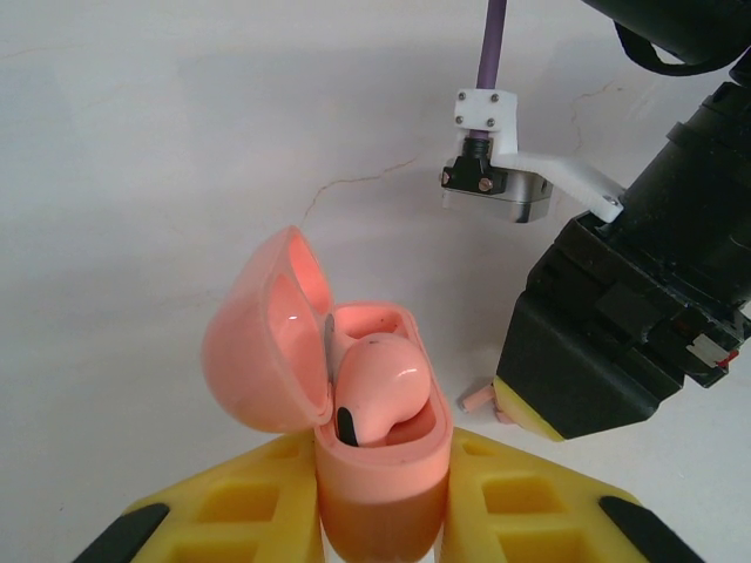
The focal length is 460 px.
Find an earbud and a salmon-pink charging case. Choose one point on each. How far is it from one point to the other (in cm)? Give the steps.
Earbud: pixel (381, 389), depth ≈ 7.0 cm
Salmon-pink charging case: pixel (392, 510), depth ≈ 6.5 cm
Difference across the image ≈ 1.6 cm
Depth difference = 7.0 − 6.5 = 0.5 cm
Total distance = √(difference across the image² + depth difference²) = √(1.6² + 0.5²) = 1.7 cm
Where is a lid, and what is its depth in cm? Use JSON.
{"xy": [264, 340], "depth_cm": 6.0}
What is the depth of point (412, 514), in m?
0.066
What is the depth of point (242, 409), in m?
0.064
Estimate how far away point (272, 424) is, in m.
0.066
